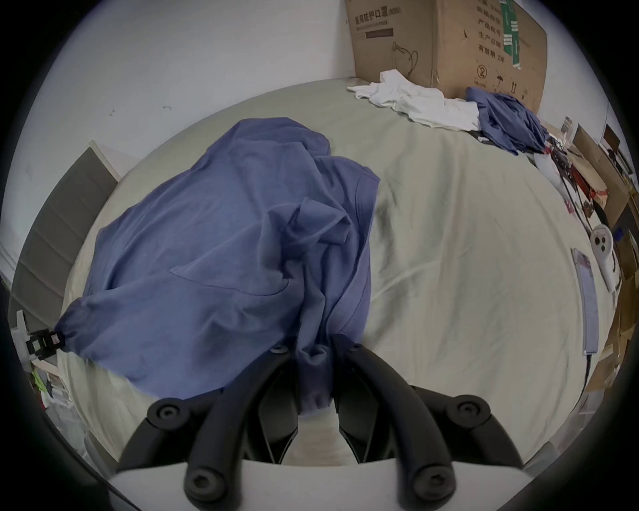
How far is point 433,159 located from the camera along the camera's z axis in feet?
0.645

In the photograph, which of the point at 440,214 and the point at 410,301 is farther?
the point at 440,214

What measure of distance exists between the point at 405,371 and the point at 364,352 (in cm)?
4.8

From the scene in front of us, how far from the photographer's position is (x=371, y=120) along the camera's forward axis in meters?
0.274

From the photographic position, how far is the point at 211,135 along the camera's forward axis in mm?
404

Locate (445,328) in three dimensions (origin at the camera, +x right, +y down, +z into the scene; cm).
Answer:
(8.8, 5.1, 10.7)

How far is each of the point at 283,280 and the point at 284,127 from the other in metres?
0.232

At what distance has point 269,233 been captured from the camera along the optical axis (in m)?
0.136

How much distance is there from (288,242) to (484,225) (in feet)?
0.615

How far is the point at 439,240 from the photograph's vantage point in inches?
5.53

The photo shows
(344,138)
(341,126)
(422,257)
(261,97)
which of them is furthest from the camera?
(261,97)

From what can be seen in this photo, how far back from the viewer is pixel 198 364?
117 mm

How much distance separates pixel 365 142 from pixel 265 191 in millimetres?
161

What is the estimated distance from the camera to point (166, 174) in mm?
339

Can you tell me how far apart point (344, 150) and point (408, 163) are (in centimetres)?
8.4

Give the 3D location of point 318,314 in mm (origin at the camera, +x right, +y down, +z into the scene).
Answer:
(-1, 38, 117)

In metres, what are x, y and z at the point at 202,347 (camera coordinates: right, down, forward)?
(-0.095, 0.074, 0.122)

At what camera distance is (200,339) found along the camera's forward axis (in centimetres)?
12.5

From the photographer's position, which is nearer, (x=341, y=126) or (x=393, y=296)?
(x=393, y=296)

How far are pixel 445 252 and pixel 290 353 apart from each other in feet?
0.453

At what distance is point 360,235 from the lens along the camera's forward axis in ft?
0.469

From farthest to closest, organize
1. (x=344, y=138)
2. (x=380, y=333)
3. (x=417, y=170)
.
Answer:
(x=344, y=138)
(x=417, y=170)
(x=380, y=333)

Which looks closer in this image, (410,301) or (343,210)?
(410,301)
